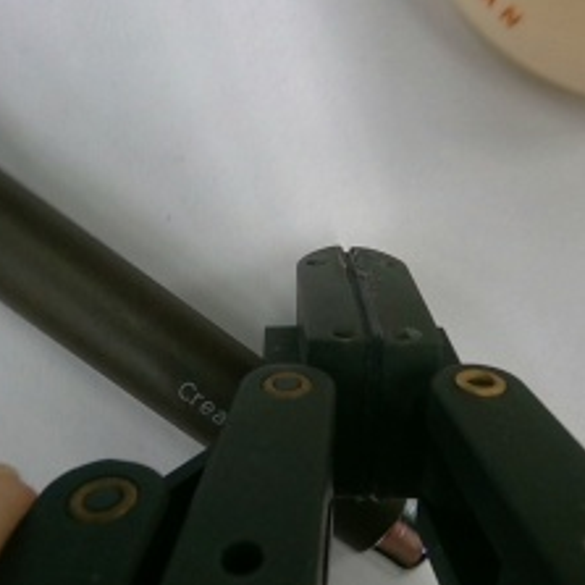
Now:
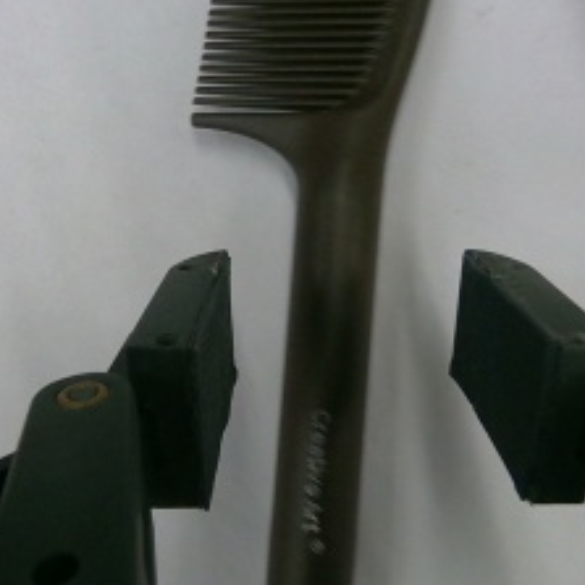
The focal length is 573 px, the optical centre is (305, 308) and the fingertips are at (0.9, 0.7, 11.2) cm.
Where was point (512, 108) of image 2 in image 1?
[227, 94]
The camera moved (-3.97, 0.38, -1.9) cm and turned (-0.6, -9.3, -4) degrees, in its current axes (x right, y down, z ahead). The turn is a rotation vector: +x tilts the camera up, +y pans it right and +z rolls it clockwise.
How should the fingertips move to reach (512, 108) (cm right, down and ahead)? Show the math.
In image 1: (227, 94)
Lens distortion: small
With the camera's turn undone = (227, 94) rotated by (0.6, 9.3, 4) degrees = (336, 87)
Disparity in x = 336 − 512 = -176 px
Pixels from centre = 336 − 305 = 31 px
Depth = (focal length × move right − pixels from centre × move ahead) / disparity = (573 × (-3.97) − 31 × (-1.9)) / (-176) = (-2274.81 − (-58.9)) / (-176) = -2215.91 / (-176) = 12.6 cm
Right of the camera = (x − centre x) × depth / focal length = (512 − 305) × 12.6 / 573 = 4.6 cm
Down from the camera = (y − centre y) × depth / focal length = (108 − 308) × 12.6 / 573 = -4.4 cm
From the fingertips = (right, down, depth) − fingertips = (4.6, -4.4, 12.6) − (0.9, 0.7, 11.2) = (3.7, -5.1, 1.4) cm
Would closing now pinch that exact spot? no
